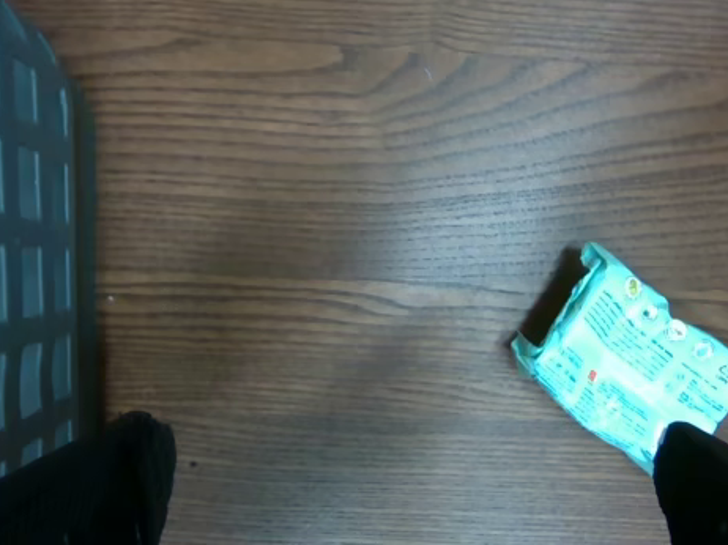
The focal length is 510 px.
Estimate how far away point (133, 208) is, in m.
0.261
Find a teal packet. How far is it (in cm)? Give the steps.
Location: (634, 370)
Endpoints: (587, 427), (672, 318)
Apparent span = √((672 − 587)² + (427 − 318)²) = 138 px
Physical span ≈ 6.8 cm
Depth = focal length × physical span / apparent span = 510 × 6.8 / 138 = 25.1 cm
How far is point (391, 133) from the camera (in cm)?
26.7
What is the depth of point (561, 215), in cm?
27.2
